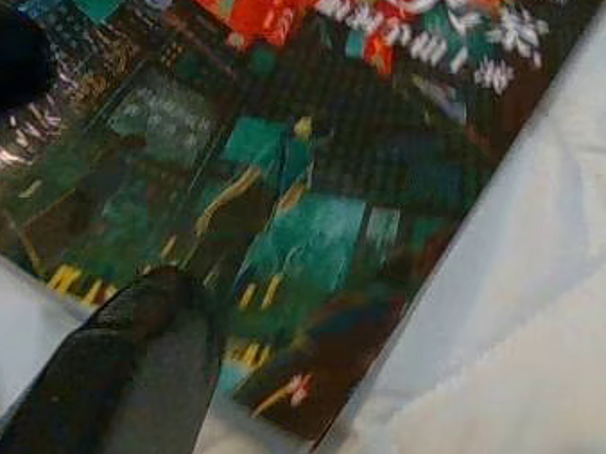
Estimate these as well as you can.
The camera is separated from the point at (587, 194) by 19.0 cm.
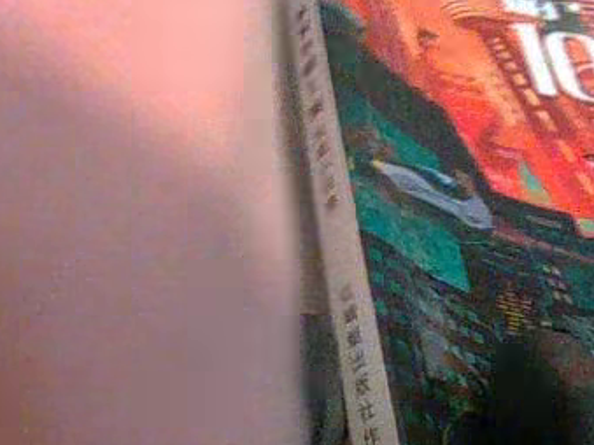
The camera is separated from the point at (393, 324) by 9.3 cm.
